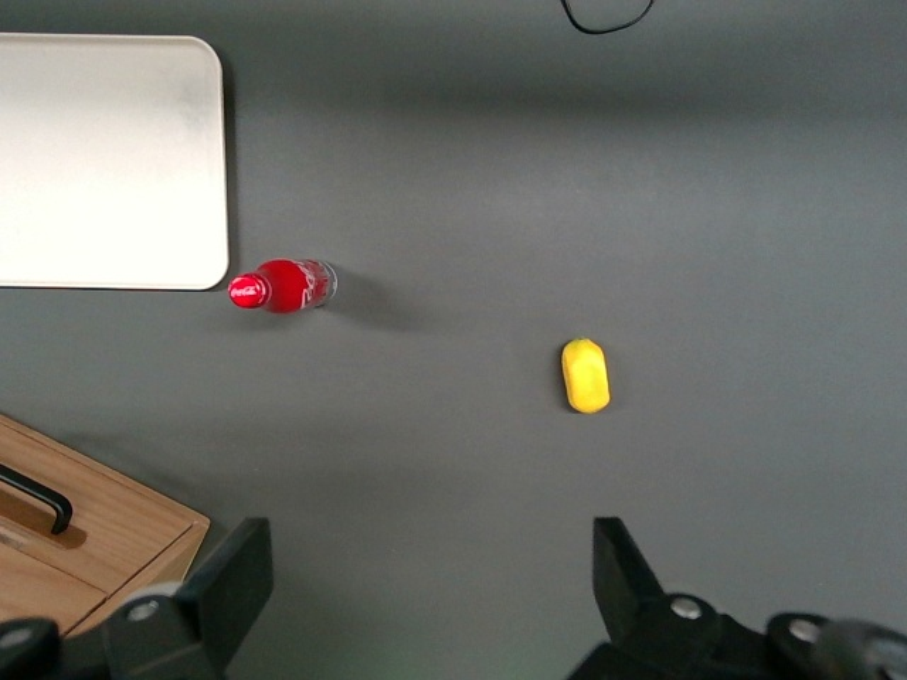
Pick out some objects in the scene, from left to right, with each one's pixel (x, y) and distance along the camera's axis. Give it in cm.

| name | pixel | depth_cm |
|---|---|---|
| white tray | [112, 163] | 59.7 |
| wooden drawer box | [122, 537] | 55.4 |
| red coca-cola bottle | [278, 285] | 47.0 |
| yellow block | [584, 366] | 57.2 |

